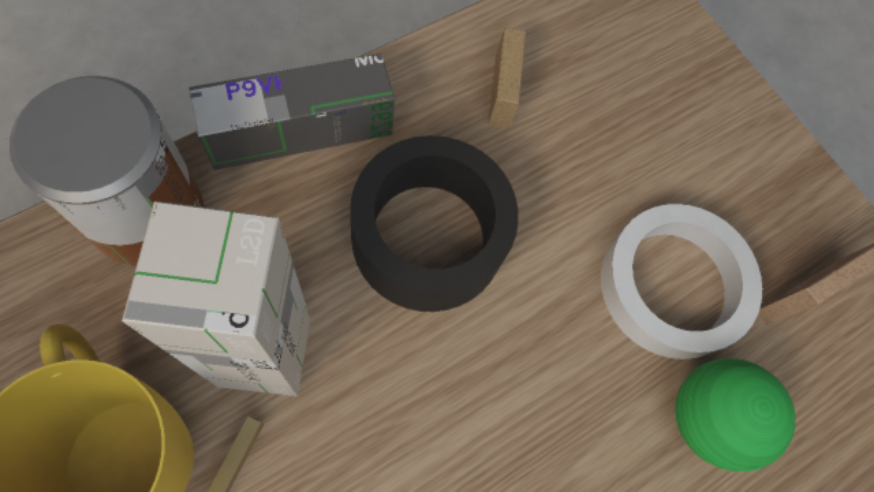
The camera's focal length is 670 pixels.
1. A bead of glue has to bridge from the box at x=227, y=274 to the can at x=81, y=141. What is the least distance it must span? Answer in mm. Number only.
52
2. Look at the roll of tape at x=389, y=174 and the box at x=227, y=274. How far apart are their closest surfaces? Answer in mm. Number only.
44
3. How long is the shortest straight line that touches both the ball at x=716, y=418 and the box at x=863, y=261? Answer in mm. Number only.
49
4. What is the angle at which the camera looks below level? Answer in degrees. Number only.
69
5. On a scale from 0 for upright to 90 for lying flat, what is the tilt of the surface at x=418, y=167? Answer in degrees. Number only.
0
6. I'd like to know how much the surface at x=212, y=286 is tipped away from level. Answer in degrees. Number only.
0
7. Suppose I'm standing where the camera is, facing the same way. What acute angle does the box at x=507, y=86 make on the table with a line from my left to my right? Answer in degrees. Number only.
83
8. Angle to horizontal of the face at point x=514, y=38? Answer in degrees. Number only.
0
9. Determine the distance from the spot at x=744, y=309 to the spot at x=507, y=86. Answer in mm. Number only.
218
